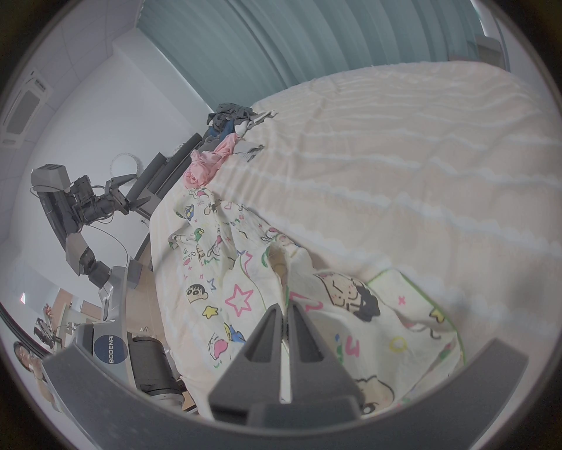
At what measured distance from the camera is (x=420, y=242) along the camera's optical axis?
0.384 feet

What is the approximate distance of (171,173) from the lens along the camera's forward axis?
1.989 meters

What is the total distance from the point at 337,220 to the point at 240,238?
135mm

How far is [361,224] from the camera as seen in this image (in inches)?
6.49

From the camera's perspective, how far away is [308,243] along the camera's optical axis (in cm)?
18.9

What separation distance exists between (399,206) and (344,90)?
55.6 centimetres

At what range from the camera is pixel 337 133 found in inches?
11.14

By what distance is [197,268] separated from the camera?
25.1cm

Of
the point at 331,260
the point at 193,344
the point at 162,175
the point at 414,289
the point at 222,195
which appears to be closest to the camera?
the point at 414,289

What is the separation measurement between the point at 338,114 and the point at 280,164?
0.729ft

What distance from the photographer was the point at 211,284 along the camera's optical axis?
194mm

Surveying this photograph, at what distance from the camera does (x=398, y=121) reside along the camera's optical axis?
0.211m

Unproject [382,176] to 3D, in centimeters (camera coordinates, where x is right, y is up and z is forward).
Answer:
(14.0, 6.6, 17.9)

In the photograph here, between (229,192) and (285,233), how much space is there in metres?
0.224

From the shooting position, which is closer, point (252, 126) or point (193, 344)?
point (193, 344)

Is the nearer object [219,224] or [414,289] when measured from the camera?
[414,289]

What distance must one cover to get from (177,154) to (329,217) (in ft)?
8.772

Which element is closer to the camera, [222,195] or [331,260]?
[331,260]

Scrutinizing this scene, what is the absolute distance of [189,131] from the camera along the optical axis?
1.999 metres

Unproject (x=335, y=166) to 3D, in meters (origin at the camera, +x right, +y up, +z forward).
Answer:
(0.091, 0.098, 0.235)

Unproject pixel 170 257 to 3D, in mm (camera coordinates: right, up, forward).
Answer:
(-327, -94, 382)

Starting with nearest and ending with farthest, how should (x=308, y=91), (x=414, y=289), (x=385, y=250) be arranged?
(x=414, y=289) < (x=385, y=250) < (x=308, y=91)

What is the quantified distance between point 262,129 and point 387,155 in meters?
0.504
